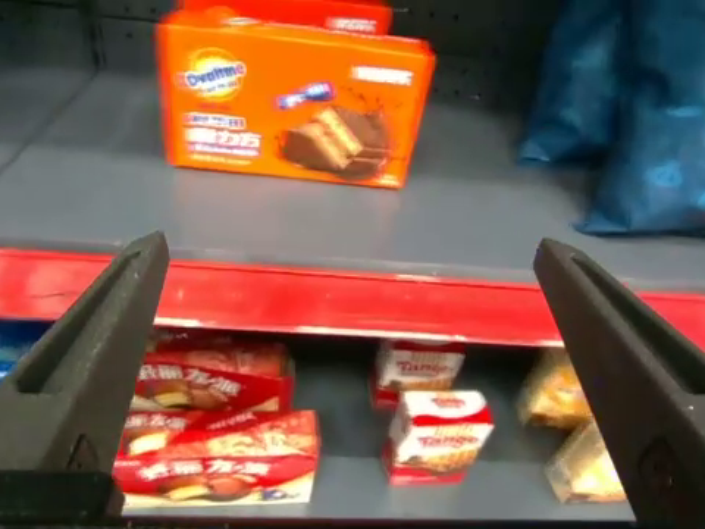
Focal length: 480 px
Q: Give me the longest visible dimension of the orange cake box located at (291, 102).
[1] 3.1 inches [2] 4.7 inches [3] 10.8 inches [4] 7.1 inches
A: [4] 7.1 inches
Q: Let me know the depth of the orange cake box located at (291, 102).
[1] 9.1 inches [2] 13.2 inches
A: [2] 13.2 inches
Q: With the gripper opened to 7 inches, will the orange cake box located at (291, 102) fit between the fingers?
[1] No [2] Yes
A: [2] Yes
